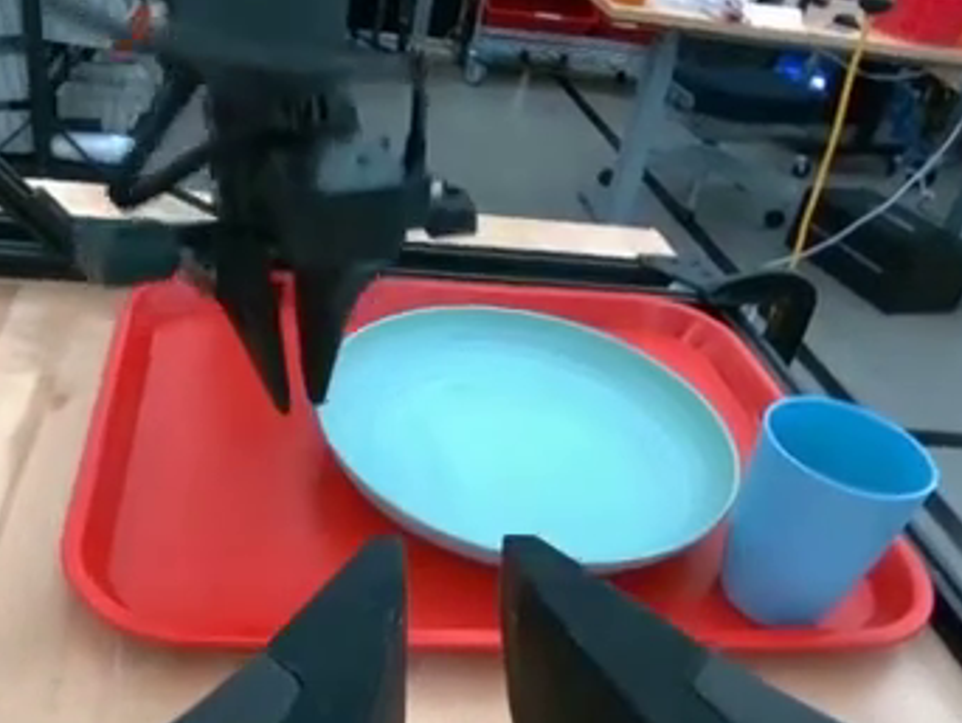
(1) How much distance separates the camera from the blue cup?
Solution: 419 mm.
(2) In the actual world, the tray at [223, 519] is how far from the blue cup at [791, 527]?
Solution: The distance is about 278 mm.
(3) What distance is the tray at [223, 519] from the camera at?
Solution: Looks like 480 mm.
